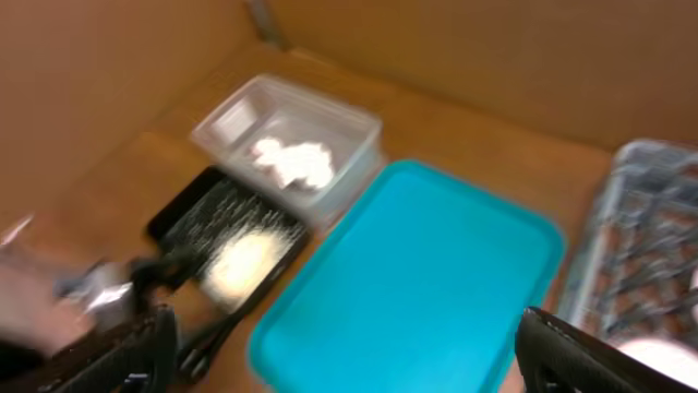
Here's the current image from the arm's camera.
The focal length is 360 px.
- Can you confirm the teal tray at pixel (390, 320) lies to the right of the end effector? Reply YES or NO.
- YES
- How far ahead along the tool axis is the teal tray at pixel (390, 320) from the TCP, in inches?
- 12.1 in or so.
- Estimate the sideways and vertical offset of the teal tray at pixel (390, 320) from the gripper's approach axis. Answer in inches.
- Move 2.4 in right and 11.6 in down.
